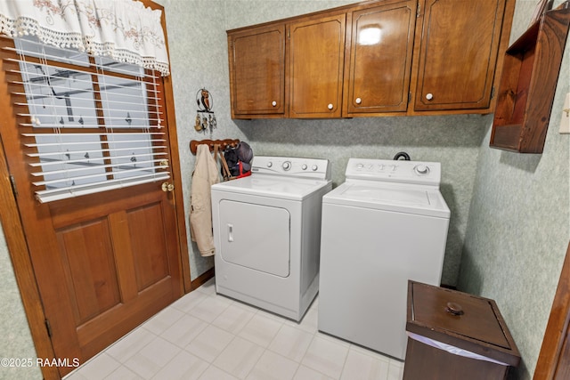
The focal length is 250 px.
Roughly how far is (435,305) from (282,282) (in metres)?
1.03

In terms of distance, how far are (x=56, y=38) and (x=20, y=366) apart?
160 centimetres

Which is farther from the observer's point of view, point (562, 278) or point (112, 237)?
point (112, 237)

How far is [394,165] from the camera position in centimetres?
197

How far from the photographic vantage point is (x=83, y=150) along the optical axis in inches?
54.2

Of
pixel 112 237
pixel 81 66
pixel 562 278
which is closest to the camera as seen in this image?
pixel 562 278

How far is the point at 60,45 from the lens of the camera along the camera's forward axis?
3.93ft

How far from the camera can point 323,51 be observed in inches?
74.7

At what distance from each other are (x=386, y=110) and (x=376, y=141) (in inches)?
15.4

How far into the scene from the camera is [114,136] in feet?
5.10

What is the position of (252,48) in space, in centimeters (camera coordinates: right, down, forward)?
(-28, -121, 218)

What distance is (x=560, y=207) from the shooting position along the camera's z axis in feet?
2.47

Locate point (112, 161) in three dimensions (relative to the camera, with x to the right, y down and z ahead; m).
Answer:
(-1.05, -0.17, 1.55)

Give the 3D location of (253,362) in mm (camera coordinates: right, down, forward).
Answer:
(-194, 1062, 1562)

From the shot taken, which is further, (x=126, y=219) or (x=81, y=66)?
(x=126, y=219)

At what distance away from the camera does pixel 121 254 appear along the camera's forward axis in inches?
65.4

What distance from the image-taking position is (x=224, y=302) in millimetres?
2129

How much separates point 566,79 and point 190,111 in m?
2.05

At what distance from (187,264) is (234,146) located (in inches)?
45.2

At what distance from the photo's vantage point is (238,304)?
2.10 meters

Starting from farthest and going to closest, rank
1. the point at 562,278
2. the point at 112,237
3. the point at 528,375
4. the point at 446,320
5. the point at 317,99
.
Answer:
the point at 317,99 → the point at 112,237 → the point at 446,320 → the point at 528,375 → the point at 562,278

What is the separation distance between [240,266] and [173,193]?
0.77 meters

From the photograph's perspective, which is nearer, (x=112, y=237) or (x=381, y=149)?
(x=112, y=237)
